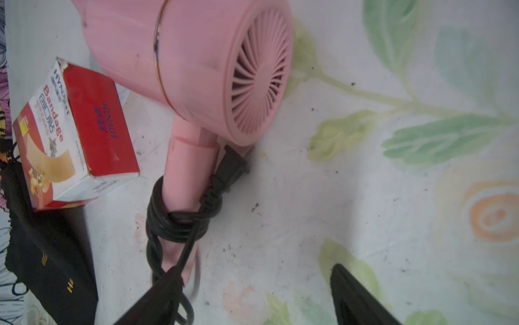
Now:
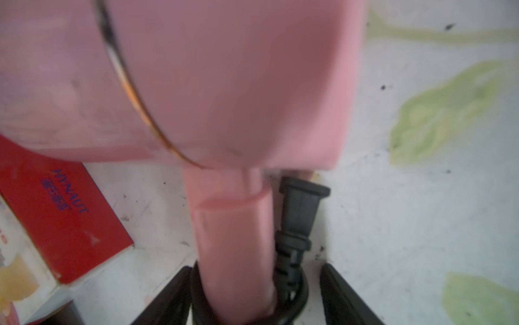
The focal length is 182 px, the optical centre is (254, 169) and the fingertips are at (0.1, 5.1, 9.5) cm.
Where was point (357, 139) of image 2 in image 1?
[292, 137]
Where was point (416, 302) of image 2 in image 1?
[304, 255]
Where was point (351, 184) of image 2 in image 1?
[283, 165]
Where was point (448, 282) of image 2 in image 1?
[324, 245]
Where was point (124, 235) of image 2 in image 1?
[135, 164]
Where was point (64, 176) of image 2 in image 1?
[108, 109]
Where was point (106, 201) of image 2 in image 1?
[129, 136]
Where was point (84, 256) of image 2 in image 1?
[107, 164]
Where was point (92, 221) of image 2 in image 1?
[117, 145]
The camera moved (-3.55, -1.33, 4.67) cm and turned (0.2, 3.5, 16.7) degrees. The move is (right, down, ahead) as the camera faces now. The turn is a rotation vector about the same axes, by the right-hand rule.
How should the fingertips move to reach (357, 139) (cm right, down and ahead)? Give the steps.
In image 1: (292, 137)
Lens distortion: small
Without the rotation = (292, 137) rotated by (-0.2, -3.5, -16.7) degrees = (270, 130)
Shift in x = 270 - 357 = -87 px
Pixels from centre = 270 - 254 = 16 px
Depth = (focal length * move right - pixels from centre * move ahead) / shift = (182 * (-3.55) - 16 * 4.67) / (-87) = (-646.1 - 74.72) / (-87) = -720.82 / (-87) = 8.3 cm
Right of the camera = (x - centre x) * depth / focal length = (357 - 254) * 8.3 / 182 = 4.7 cm
Down from the camera = (y - centre y) * depth / focal length = (139 - 169) * 8.3 / 182 = -1.4 cm
From the fingertips = (right, down, depth) - fingertips = (4.7, -1.4, 8.3) - (0.1, 5.1, 9.5) = (4.6, -6.5, -1.2) cm
Is that point where the fingertips would close? no
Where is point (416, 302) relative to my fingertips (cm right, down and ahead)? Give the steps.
In image 1: (304, 255)
Lens distortion: small
Without the rotation = (304, 255) rotated by (-0.2, -3.5, -16.7) degrees = (315, 238)
Shift in x = 315 - 416 = -101 px
Pixels from centre = 315 - 254 = 61 px
Depth = (focal length * move right - pixels from centre * move ahead) / shift = (182 * (-3.55) - 61 * 4.67) / (-101) = (-646.1 - 284.87) / (-101) = -930.97 / (-101) = 9.2 cm
Right of the camera: about 8.3 cm
Down from the camera: about 6.3 cm
From the fingertips = (right, down, depth) - fingertips = (8.3, 6.3, 9.2) - (0.1, 5.1, 9.5) = (8.2, 1.2, -0.3) cm
Is that point where the fingertips would close? no
